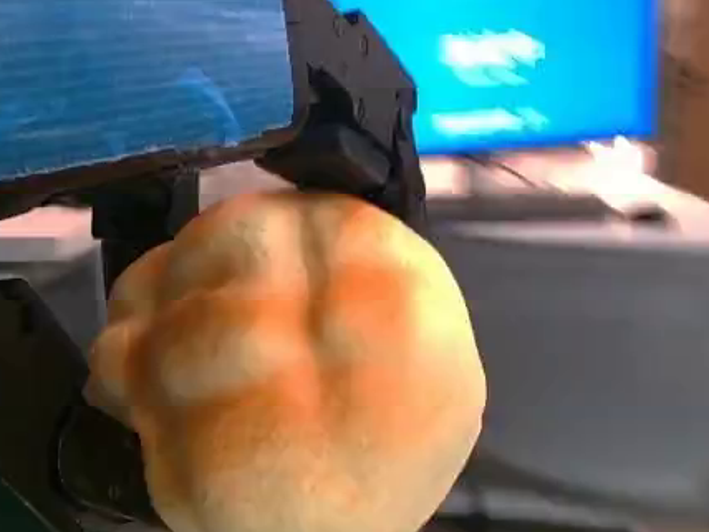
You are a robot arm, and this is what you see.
Depth of the lit blue screen at 511,47 from the viewer?
A. 112.3 cm B. 235.0 cm C. 491.7 cm D. 53.7 cm
A. 112.3 cm
does the camera sit more than 70 cm from the grey desk at 625,328
A. No B. Yes
B. Yes
Camera-to-point at 502,96 range?
A. 47.3 cm B. 73.4 cm C. 30.5 cm D. 113.8 cm
D. 113.8 cm
I want to know how far the point at 479,62 is from the camera.
A. 112.5 cm B. 234.3 cm C. 54.1 cm
A. 112.5 cm
Which is closer to the camera if you compare the point at 686,111 and the point at 441,72?
A. the point at 686,111 B. the point at 441,72
B. the point at 441,72
What's the camera depth reading for the point at 593,100?
A. 233.1 cm B. 114.8 cm C. 473.2 cm D. 960.6 cm
B. 114.8 cm
How far is the point at 524,78 from where the picture was taken?
A. 57.4 cm B. 223.8 cm C. 113.4 cm D. 29.1 cm
C. 113.4 cm
